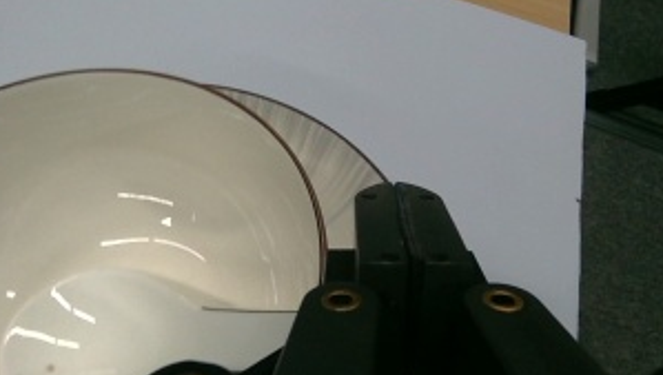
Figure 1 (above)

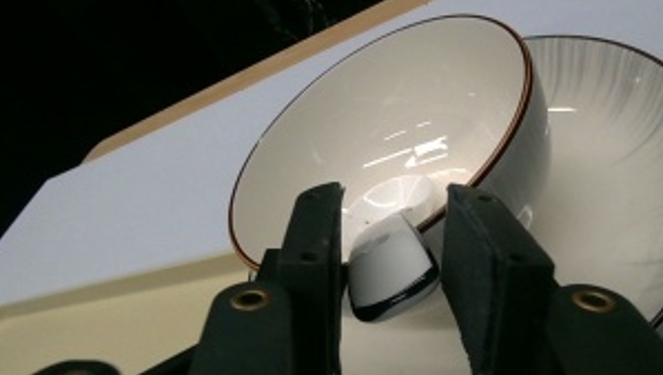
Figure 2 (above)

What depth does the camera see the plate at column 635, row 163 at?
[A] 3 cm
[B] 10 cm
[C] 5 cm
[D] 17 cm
D
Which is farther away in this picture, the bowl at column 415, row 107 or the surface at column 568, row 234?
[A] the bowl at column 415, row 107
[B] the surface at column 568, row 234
A
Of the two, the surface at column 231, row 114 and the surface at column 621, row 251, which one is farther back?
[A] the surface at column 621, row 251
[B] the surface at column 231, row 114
B
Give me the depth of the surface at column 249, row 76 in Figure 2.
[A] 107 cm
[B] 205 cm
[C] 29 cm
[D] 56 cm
D
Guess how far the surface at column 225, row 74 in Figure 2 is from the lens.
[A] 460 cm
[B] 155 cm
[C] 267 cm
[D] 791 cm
B
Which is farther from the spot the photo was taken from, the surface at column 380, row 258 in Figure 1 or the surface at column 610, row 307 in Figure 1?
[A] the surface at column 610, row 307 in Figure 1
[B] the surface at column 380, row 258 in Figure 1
A
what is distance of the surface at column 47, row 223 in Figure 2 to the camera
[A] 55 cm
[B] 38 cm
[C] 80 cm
A
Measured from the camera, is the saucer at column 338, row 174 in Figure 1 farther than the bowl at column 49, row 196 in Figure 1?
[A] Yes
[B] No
A
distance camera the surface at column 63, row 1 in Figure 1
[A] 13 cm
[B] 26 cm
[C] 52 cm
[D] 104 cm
B
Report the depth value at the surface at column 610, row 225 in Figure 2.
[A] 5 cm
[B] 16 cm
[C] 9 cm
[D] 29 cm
B
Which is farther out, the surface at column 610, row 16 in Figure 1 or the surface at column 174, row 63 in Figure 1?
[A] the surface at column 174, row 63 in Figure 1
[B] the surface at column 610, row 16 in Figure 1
B
